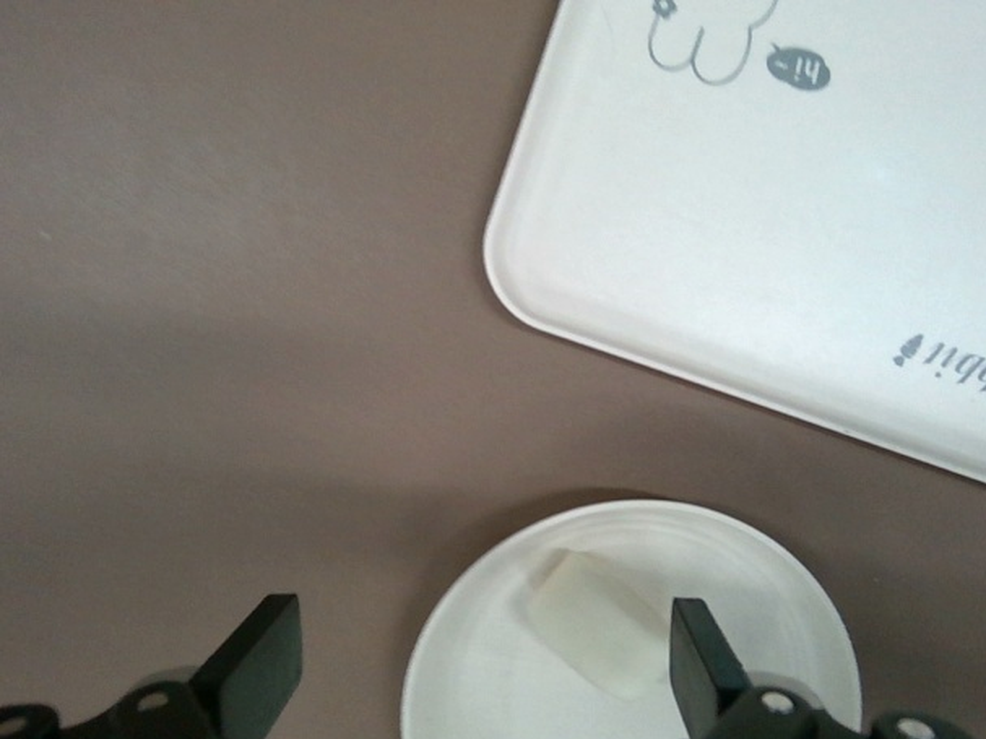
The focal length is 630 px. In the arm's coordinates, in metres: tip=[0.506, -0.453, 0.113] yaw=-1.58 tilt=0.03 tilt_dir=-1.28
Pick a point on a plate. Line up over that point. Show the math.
Plate: pixel (493, 705)
Where the gripper would land: (494, 514)
Gap right in the picture ≈ -0.002 m
Gap up in the picture ≈ -0.087 m
Picture right, in the arm's axes = (cos(yaw), sin(yaw)) = (cos(-1.58), sin(-1.58)) = (-0.009, -1.000)
Picture up, in the arm's axes = (-sin(yaw), cos(yaw)) = (1.000, -0.009)
Move = gap right × picture right + gap up × picture up = -0.002 × (-0.009, -1.000) + (-0.087) × (1.000, -0.009) = (-0.087, 0.003) m
Goal = tip + move = (0.506, -0.453) + (-0.087, 0.003) = (0.419, -0.450) m
Length of the move = √((-0.087)² + 0.003²) = 0.087 m
Lined up already (within 0.02 m)? 0.087 ≥ 0.02, so no
